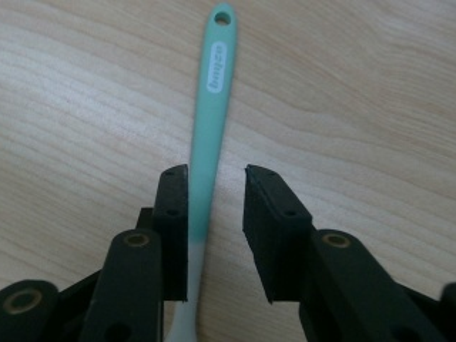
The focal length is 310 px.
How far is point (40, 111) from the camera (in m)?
0.136
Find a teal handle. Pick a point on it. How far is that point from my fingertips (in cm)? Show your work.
Where the fingertips would meet: at (214, 194), depth ≈ 11.2 cm
Teal handle: at (217, 66), depth ≈ 13.7 cm
Ahead = object depth - fingertip depth = 13.7 - 11.2 = 2.5 cm
Right of the fingertips ≈ 0.3 cm
Down from the fingertips ≈ -5.5 cm
Total distance = sqrt(ahead^2 + right^2 + down^2) = sqrt(2.5^2 + 0.3^2 + (-5.5)^2) = 6.0 cm
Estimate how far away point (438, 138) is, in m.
0.144
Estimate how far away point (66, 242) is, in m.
0.131
